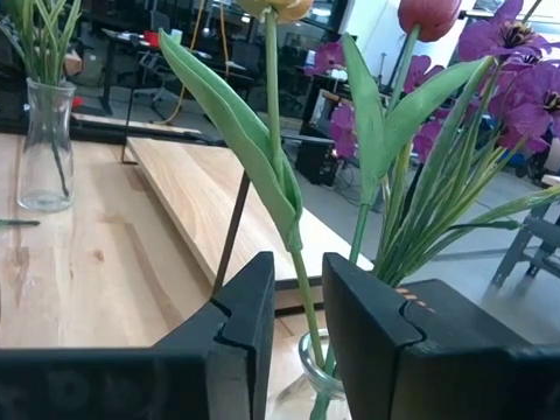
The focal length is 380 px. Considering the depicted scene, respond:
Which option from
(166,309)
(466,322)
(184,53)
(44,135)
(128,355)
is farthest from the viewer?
(466,322)

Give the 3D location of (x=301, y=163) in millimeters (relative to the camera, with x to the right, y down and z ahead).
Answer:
(206, -446, 3669)

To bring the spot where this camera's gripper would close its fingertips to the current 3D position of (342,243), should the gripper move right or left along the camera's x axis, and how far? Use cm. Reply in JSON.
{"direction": "right", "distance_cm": 6.8}

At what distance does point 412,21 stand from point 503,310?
2.545 metres

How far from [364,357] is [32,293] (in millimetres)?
325

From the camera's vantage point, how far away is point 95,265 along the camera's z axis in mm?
366

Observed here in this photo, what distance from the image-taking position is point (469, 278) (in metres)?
2.621

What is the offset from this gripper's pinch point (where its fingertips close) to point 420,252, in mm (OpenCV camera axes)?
(68, 5, 97)

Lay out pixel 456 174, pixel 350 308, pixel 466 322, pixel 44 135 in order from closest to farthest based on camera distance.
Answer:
pixel 350 308
pixel 456 174
pixel 44 135
pixel 466 322

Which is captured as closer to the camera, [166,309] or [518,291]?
[166,309]

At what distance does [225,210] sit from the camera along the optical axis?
0.464m

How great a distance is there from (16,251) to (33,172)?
0.330 feet

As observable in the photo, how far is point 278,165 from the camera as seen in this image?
162 mm

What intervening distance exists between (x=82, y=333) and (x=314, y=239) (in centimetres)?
26.6

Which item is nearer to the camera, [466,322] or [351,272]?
[351,272]

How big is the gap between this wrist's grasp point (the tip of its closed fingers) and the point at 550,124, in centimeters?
13.9

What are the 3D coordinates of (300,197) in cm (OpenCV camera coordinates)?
(0.9, -0.6, 16.9)

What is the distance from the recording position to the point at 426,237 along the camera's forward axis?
20.5cm

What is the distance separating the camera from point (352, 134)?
0.293 metres

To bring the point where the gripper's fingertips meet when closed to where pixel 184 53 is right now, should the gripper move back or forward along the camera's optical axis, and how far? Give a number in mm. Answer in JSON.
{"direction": "forward", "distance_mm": 42}

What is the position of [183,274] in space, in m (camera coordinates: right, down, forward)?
(-0.101, 0.068, 0.394)

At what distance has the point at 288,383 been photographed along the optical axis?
30.7 centimetres

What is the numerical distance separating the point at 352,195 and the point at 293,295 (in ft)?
10.689

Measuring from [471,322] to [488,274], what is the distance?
81.9cm

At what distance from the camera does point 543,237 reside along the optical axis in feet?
7.658

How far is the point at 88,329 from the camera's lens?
0.292 m

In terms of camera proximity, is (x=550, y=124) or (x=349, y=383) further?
(x=550, y=124)
